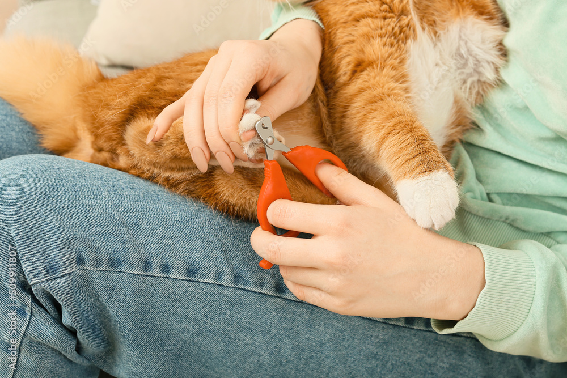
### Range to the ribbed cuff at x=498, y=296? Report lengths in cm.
29.8 centimetres

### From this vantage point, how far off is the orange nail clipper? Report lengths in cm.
29.8 centimetres

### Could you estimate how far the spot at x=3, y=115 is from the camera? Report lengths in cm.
42.6 centimetres

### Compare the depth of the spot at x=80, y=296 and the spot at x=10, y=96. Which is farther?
the spot at x=10, y=96

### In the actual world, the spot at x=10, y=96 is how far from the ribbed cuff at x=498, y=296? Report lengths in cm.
49.8 centimetres

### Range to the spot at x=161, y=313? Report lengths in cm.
30.0 centimetres

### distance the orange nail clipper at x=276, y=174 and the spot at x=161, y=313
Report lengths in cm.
12.9 centimetres

